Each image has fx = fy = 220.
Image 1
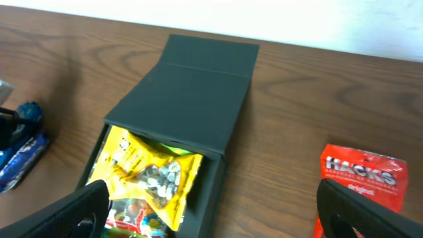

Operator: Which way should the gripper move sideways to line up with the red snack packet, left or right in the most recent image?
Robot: right
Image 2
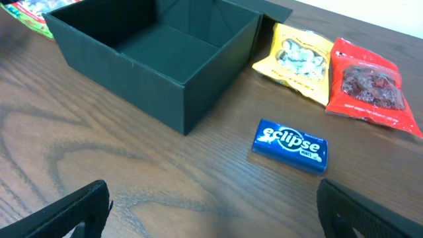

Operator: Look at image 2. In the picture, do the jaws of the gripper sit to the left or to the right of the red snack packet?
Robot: left
